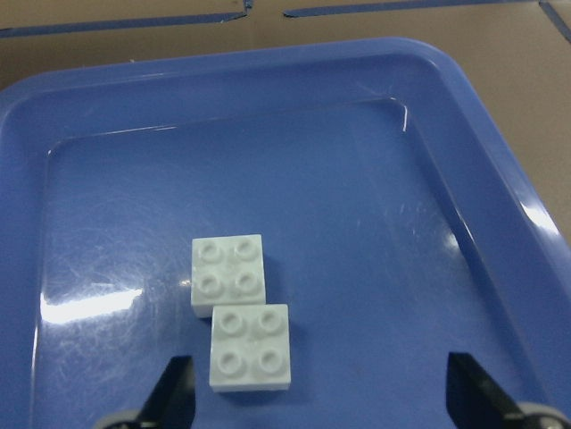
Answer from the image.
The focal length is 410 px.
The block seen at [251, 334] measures 0.031 m across.
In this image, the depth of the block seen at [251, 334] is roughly 0.172 m.
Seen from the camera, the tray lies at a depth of 0.217 m.
